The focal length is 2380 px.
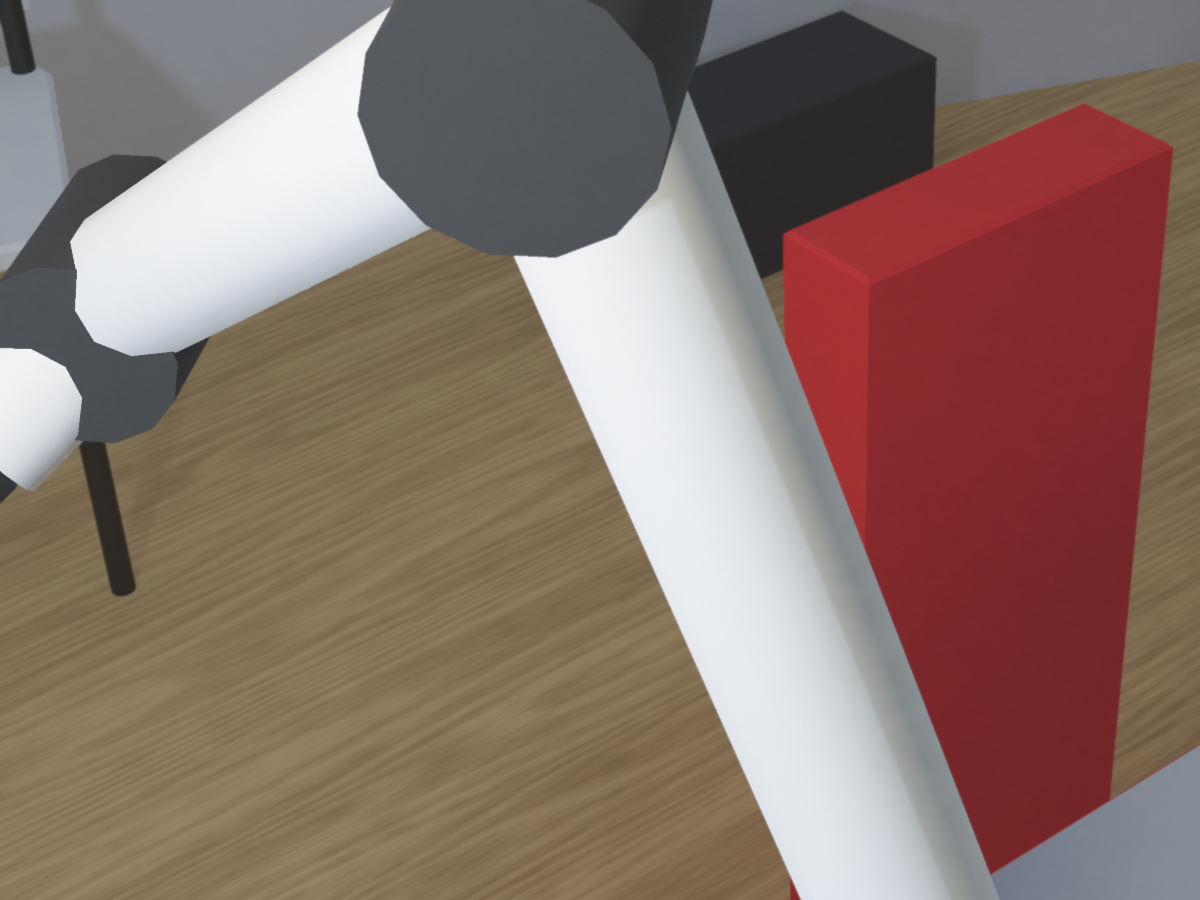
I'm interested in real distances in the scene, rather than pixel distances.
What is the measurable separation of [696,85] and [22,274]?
7.635 feet

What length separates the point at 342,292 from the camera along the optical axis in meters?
3.137

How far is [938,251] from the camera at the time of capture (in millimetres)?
1718

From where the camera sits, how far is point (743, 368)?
0.598 metres

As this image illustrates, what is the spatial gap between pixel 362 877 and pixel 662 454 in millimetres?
1731

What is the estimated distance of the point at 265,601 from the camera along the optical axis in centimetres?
261.8

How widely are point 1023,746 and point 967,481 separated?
1.114 feet

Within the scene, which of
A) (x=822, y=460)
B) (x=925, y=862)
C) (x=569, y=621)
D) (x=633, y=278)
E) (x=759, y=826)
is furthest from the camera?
(x=569, y=621)

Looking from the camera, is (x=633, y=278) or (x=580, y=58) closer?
(x=580, y=58)

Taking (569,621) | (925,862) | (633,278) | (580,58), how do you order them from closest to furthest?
1. (580,58)
2. (633,278)
3. (925,862)
4. (569,621)

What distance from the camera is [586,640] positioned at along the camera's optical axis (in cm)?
253.5

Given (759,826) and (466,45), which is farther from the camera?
(759,826)

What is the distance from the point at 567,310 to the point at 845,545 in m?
0.107

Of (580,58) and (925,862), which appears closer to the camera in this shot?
(580,58)

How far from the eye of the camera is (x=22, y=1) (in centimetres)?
263.9

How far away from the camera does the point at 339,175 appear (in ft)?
2.047

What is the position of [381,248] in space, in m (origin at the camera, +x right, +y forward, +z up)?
(-0.061, 0.664, 0.056)

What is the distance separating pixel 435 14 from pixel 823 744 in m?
0.238

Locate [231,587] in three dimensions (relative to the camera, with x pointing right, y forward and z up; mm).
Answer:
(-409, 2641, -153)

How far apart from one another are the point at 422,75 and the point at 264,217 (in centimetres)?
14.2

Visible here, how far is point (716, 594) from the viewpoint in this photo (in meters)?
0.629

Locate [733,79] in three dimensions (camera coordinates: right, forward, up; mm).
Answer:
(173, 3080, 479)

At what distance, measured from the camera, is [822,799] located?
66.5 centimetres
